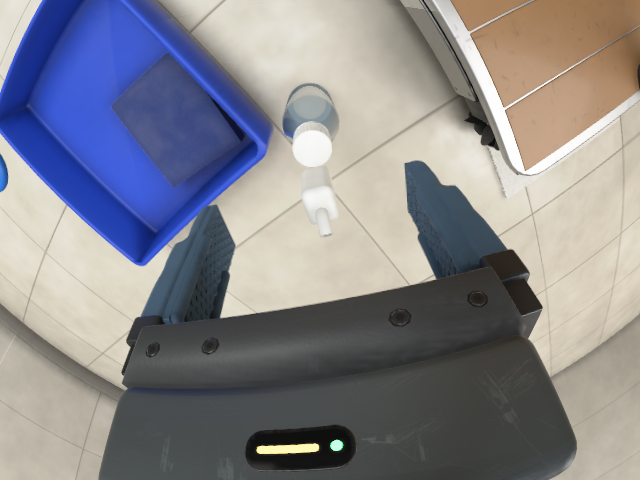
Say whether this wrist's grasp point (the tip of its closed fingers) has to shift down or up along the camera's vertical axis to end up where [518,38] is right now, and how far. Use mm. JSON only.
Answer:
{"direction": "up", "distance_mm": 184}

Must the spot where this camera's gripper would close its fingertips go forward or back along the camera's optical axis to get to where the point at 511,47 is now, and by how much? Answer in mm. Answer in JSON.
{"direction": "forward", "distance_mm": 65}

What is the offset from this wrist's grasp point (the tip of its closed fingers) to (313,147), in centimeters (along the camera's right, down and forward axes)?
(-0.2, -5.6, 8.1)

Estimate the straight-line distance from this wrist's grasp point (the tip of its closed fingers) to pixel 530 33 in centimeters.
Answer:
29.4

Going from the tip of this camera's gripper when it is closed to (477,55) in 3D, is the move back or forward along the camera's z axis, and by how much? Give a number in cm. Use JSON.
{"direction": "forward", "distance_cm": 7.5}

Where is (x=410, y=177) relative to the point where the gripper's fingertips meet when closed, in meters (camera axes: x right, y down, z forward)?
(0.045, -0.011, -0.019)

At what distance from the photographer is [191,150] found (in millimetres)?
381

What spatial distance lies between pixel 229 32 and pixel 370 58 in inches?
7.44

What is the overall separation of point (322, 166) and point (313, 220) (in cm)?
4.1

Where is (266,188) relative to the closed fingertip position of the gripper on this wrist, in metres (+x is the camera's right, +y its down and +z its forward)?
(-0.080, -0.063, 0.309)

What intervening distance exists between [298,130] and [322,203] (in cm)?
9.0

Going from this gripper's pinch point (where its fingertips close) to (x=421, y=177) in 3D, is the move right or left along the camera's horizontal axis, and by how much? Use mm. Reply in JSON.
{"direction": "right", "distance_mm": 47}

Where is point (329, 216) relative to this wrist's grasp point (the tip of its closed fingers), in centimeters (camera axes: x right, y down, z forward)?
(0.9, 0.3, 3.8)

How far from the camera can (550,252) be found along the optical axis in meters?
0.577

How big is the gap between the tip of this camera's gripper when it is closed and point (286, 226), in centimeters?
35.8

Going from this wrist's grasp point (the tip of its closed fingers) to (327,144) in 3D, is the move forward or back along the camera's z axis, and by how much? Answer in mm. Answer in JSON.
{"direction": "forward", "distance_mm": 80}

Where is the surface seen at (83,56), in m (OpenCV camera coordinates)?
(-0.351, -0.273, 0.295)

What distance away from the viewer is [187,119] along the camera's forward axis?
35.5cm

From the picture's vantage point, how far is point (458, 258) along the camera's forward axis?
3.33 inches

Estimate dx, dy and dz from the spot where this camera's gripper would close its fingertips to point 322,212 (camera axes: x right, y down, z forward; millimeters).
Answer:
(5, 1, 31)
